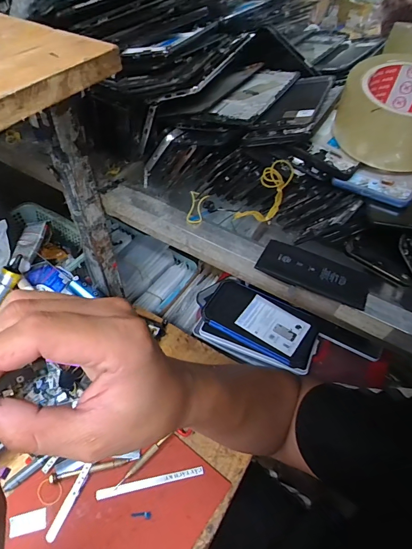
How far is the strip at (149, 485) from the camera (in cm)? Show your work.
Endpoints: (95, 496), (204, 469)
Physical size: about 13.8 cm
Apparent size = sqrt((204 - 95)^2 + (496 - 469)^2) = 112 px
Focal length: about 350 px
Depth = focal length * physical size / apparent size = 350 * 13.8 / 112 = 43.1 cm
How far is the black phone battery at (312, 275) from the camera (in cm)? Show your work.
Endpoints: (261, 254), (367, 296)
Physical size: about 11.3 cm
Apparent size = sqrt((367 - 261)^2 + (296 - 254)^2) = 114 px
Depth = focal length * physical size / apparent size = 350 * 11.3 / 114 = 34.7 cm
